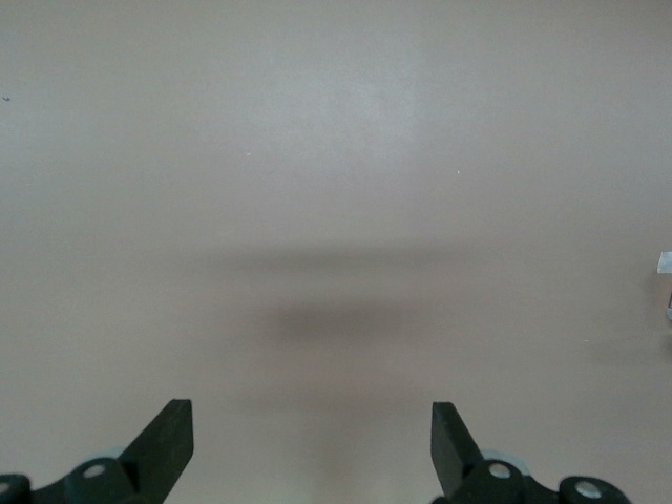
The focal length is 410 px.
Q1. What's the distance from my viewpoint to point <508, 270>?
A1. Depth: 561 millimetres.

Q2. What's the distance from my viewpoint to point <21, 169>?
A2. Depth: 533 millimetres.

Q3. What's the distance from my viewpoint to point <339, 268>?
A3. Depth: 560 millimetres.

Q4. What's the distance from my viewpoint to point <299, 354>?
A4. Depth: 587 millimetres.

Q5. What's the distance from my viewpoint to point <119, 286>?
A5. Depth: 566 millimetres.

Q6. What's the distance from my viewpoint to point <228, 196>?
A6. Depth: 541 millimetres.

